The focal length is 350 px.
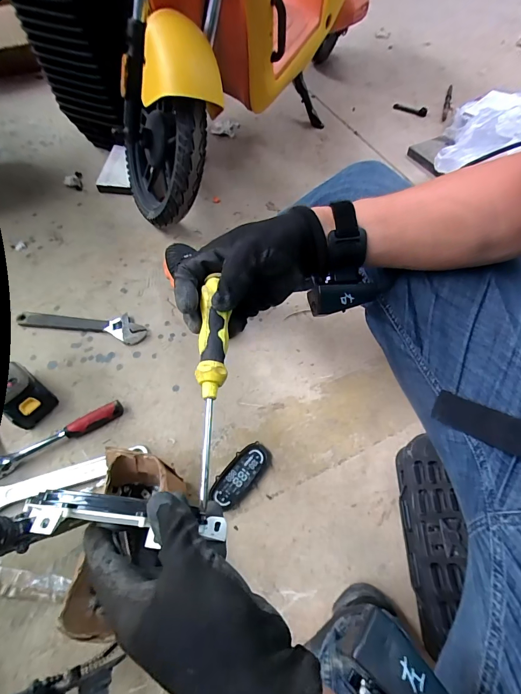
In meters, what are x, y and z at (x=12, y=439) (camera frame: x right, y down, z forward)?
(-0.455, 0.170, 0.637)

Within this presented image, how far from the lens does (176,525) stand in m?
0.217

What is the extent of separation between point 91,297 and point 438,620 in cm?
86.8

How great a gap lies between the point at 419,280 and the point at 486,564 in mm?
267

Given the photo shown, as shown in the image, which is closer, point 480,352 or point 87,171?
point 480,352

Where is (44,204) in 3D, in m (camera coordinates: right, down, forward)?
(-0.607, -0.401, 0.978)

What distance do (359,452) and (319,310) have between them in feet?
1.275

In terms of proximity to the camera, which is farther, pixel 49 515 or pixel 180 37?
pixel 180 37

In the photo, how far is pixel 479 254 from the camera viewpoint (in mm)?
333

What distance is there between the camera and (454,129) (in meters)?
1.162

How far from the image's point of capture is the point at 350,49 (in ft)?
5.377

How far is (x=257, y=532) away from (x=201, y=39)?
2.883ft

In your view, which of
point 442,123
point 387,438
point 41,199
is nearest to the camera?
point 387,438

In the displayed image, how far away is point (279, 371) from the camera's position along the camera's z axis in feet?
2.353

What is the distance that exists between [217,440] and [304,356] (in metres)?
0.249

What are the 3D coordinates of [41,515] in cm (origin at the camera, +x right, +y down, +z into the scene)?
(-15.1, 11.6, 24.0)

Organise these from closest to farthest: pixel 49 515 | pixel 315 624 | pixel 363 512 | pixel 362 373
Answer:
pixel 49 515
pixel 315 624
pixel 363 512
pixel 362 373

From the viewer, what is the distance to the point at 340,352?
740 mm

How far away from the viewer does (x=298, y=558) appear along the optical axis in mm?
545

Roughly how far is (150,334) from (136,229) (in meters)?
0.338

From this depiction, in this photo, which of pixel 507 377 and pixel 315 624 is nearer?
pixel 507 377

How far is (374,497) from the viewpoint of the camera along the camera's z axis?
1.962ft

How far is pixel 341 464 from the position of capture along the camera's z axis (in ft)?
2.056
